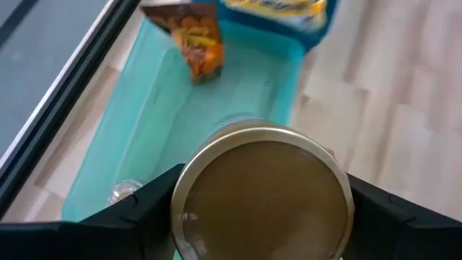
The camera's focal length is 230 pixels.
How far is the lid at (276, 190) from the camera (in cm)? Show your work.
Physical size ≈ 5.7 cm
Endpoints: (174, 191), (350, 190)
Size in pixels = √((350 - 174)² + (191 - 190)²) = 176 px
Depth = focal length × physical size / size in pixels = 230 × 5.7 / 176 = 7.4 cm
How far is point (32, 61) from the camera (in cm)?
31.3
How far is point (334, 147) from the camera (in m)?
0.31
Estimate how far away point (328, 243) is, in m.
0.08
